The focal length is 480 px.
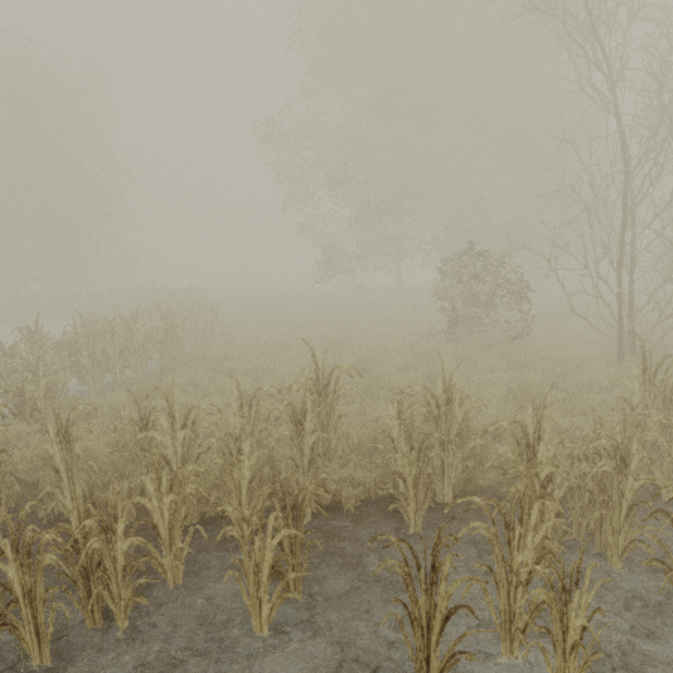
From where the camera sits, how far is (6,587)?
3845 mm

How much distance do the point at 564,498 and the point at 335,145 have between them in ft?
81.1

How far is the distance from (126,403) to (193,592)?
545 cm

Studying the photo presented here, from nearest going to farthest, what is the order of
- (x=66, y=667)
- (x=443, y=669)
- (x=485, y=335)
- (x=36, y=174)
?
1. (x=443, y=669)
2. (x=66, y=667)
3. (x=485, y=335)
4. (x=36, y=174)

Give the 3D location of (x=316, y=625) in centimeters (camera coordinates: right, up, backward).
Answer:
(-19, -259, -438)

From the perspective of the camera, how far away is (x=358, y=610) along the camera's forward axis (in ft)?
14.9

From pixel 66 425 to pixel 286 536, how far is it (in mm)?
3209

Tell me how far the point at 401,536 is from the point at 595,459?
2265 mm

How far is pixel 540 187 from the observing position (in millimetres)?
23271

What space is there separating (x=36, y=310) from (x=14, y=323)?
3116mm

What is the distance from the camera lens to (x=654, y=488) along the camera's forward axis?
21.4ft

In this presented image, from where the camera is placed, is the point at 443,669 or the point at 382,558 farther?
the point at 382,558

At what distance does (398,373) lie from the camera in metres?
10.8

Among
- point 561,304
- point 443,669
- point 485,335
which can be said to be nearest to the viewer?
point 443,669

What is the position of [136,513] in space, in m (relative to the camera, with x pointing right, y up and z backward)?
(-2.62, -2.31, -6.25)

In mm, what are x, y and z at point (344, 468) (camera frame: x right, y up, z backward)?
(98, -1746, -6411)

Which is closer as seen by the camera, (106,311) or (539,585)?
(539,585)

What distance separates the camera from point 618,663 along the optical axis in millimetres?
3969

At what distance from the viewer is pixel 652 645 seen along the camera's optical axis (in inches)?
163

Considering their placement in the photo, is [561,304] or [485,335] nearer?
[485,335]

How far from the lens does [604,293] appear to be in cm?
2554
